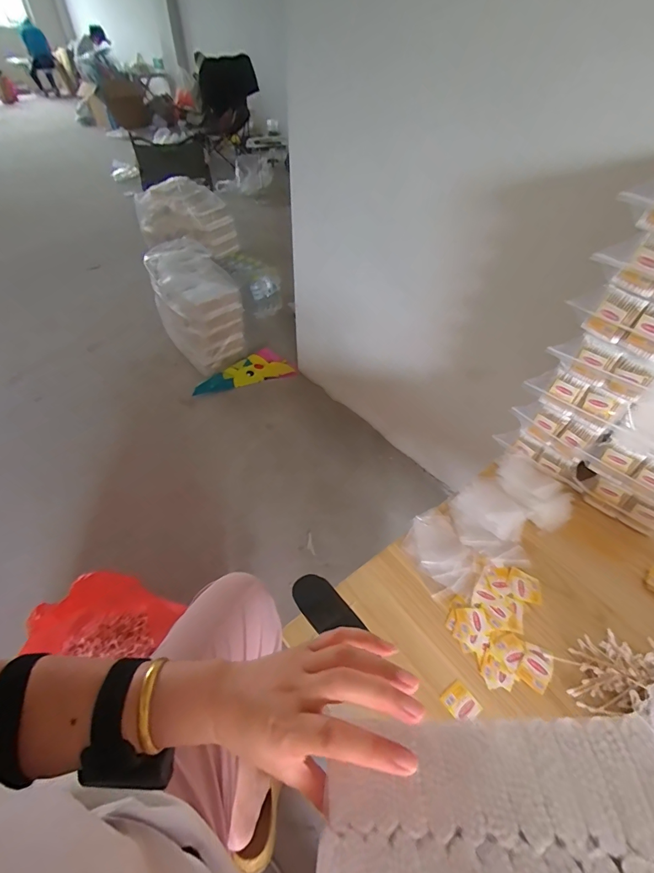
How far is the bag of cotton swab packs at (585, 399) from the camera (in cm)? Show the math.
Edges: (539, 376), (625, 414)
True size ≈ 16.1 cm
Size in the image = √((625 - 539)² + (414 - 376)²) = 94 px
Focal length ≈ 400 px
Depth = focal length · true size / size in the image = 400 · 16.1 / 94 = 68.5 cm
